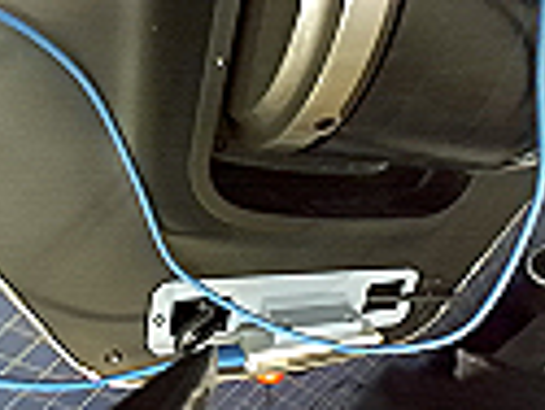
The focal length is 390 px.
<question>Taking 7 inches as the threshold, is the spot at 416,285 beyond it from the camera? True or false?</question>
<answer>true</answer>
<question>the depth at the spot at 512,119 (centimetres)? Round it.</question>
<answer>18 centimetres</answer>
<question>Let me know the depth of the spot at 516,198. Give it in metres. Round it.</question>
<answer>0.36 metres</answer>
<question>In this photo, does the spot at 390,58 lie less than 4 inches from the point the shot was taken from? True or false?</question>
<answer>false</answer>
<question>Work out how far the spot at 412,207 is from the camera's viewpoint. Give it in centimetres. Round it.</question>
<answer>29 centimetres</answer>
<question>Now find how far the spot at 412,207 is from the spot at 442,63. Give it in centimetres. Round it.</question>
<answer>15 centimetres</answer>
